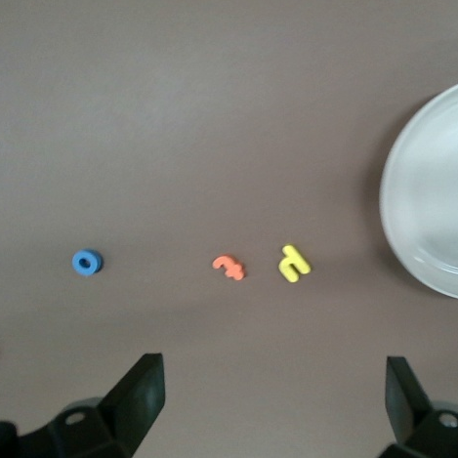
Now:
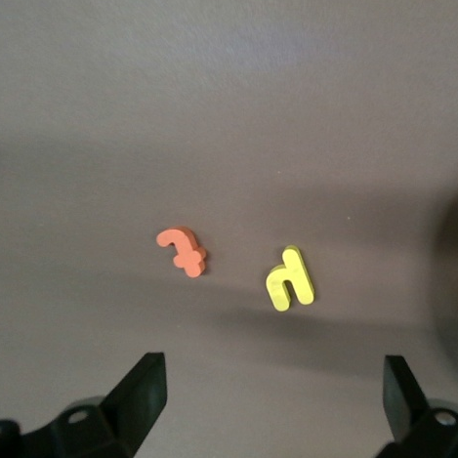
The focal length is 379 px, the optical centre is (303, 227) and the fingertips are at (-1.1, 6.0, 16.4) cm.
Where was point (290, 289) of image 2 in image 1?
[295, 267]
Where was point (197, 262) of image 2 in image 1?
[239, 270]
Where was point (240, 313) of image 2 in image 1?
[272, 291]
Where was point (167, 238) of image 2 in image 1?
[218, 263]
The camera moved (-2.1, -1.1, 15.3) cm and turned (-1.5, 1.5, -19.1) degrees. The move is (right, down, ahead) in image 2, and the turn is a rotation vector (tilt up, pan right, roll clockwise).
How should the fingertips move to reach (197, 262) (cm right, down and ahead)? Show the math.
Same point in image 1: (239, 270)
Lens distortion: small
With the camera's turn undone = (239, 270) rotated by (1.5, -1.5, 19.1) degrees = (220, 235)
Disparity in y = 235 - 262 = -27 px
Pixels from centre = 235 - 227 = 8 px
Depth = (focal length · move down - pixels from centre · move ahead) / disparity = (379 · (-1.1) - 8 · 15.3) / (-27) = (-416.9 - 122.4) / (-27) = -539.3 / (-27) = 20.0 cm
Right of the camera = (x - centre x) · depth / focal length = (197 - 303) · 20.0 / 379 = -5.6 cm
Down from the camera = (y - centre y) · depth / focal length = (262 - 227) · 20.0 / 379 = 1.8 cm
Offset = (right, down, depth) - fingertips = (-5.6, 1.8, 20.0) - (-1.1, 6.0, 16.4) = (-4.5, -4.2, 3.6) cm
Between the fingers? no
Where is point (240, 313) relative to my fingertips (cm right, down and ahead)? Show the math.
Same point in image 1: (272, 291)
Lens distortion: small
With the camera's turn undone = (272, 291) rotated by (1.5, -1.5, 19.1) degrees = (245, 266)
Disparity in y = 266 - 313 = -47 px
Pixels from centre = 266 - 227 = 39 px
Depth = (focal length · move down - pixels from centre · move ahead) / disparity = (379 · (-1.1) - 39 · 15.3) / (-47) = (-416.9 - 596.7) / (-47) = -1013.6 / (-47) = 21.6 cm
Right of the camera = (x - centre x) · depth / focal length = (240 - 303) · 21.6 / 379 = -3.6 cm
Down from the camera = (y - centre y) · depth / focal length = (313 - 227) · 21.6 / 379 = 4.9 cm
Offset = (right, down, depth) - fingertips = (-3.6, 4.9, 21.6) - (-1.1, 6.0, 16.4) = (-2.5, -1.1, 5.2) cm
Between the fingers? no
